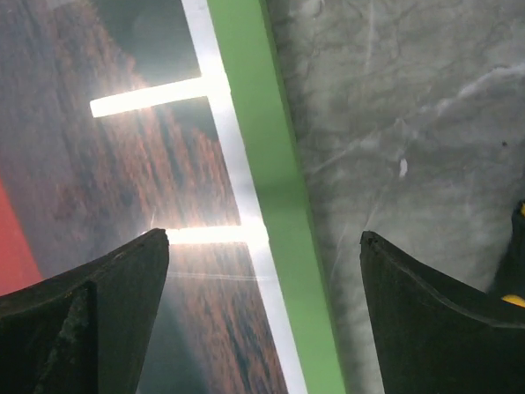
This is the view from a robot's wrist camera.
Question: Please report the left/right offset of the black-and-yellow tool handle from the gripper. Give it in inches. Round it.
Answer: right: 5

